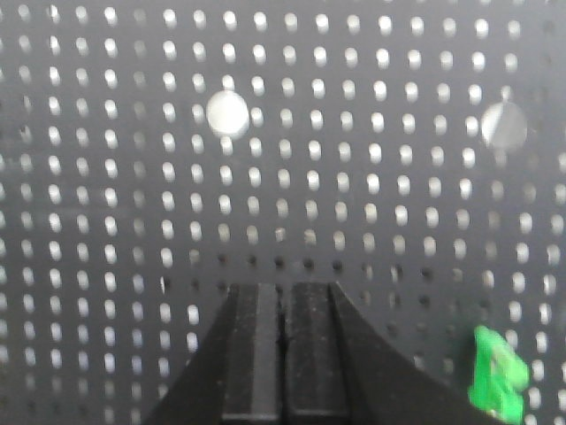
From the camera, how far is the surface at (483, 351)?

211 millimeters

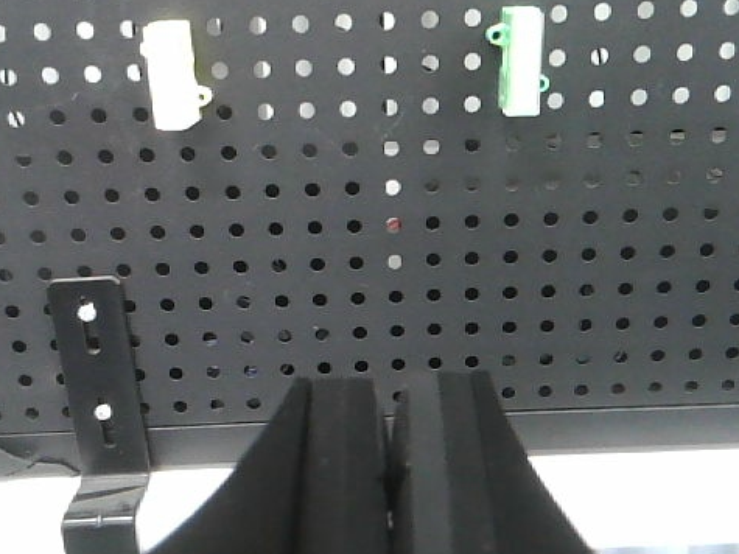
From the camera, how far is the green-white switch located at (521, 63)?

273 millimeters

